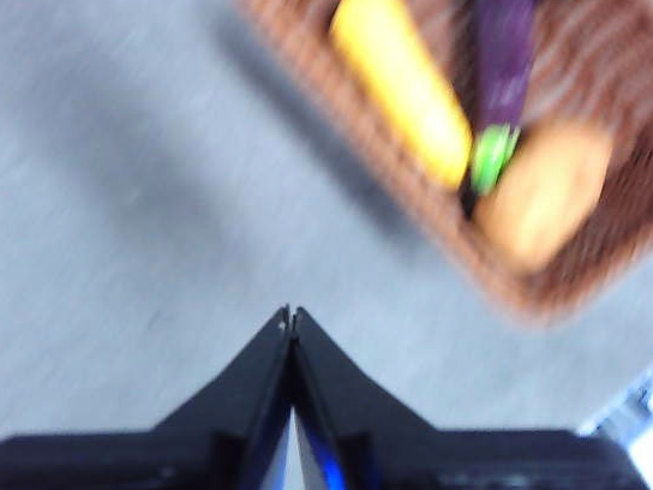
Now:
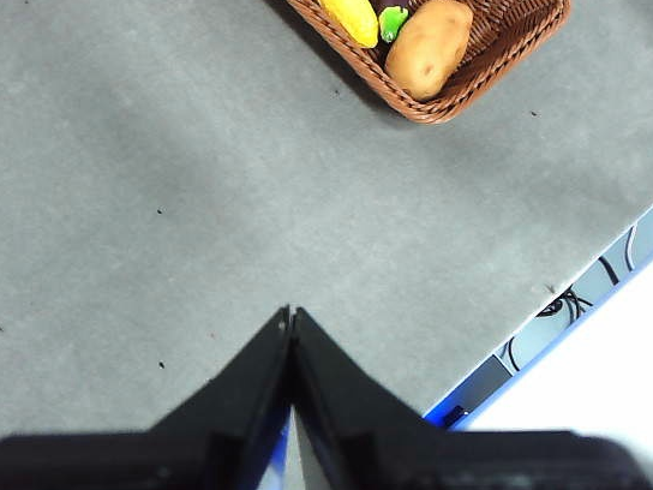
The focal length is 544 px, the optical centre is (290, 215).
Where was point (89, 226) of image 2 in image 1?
[76, 330]
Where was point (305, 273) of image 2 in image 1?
hidden
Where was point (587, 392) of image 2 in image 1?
out of view
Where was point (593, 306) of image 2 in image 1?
hidden
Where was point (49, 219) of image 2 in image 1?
[34, 319]
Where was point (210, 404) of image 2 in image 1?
on the gripper
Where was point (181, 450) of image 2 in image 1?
on the gripper
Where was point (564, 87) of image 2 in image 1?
hidden
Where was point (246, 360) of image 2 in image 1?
on the gripper
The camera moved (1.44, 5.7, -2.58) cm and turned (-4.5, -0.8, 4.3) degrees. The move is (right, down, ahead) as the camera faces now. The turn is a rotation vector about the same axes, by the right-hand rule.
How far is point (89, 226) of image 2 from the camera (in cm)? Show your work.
Same point in image 1: (76, 330)
Lens distortion: small
With the camera's turn undone = (76, 330) rotated by (4.5, 0.8, -4.3) degrees = (95, 301)
Shift in y = 301 - 226 = 75 px
Pixels from centre = 301 - 215 = 86 px
Depth = (focal length * move down - pixels from centre * move ahead) / shift = (544 * 5.7 - 86 * (-2.58)) / 75 = (3100.8 - (-221.88)) / 75 = 3322.68 / 75 = 44.3 cm
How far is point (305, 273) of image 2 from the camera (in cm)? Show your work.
Same point in image 1: hidden, so can't triangulate
Depth by eye ≈ 44.5 cm
